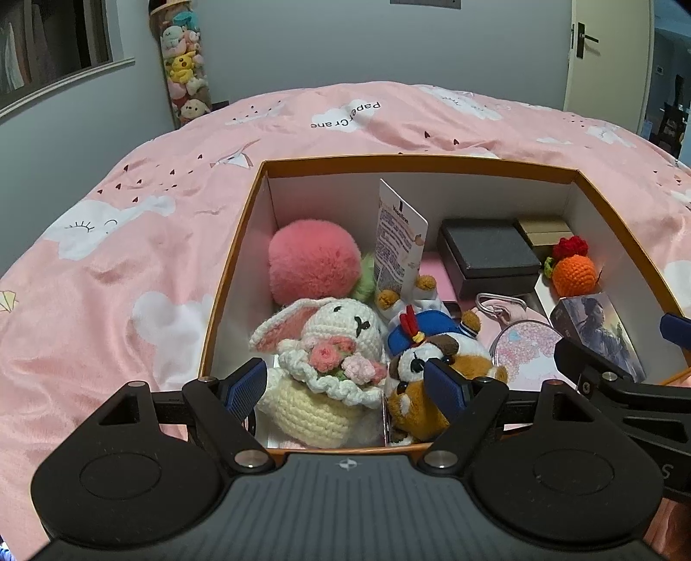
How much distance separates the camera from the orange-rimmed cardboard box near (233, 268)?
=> About 6.7 inches.
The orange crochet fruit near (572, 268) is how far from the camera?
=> About 8.8 inches.
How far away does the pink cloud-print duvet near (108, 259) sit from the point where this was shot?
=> About 10.3 inches.
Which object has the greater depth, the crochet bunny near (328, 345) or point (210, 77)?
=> Point (210, 77).
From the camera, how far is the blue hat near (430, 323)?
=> About 8.0 inches.
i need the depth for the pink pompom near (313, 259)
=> About 9.4 inches.
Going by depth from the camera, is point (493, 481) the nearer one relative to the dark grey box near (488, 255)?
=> Yes.
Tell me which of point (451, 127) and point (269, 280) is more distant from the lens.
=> Point (451, 127).
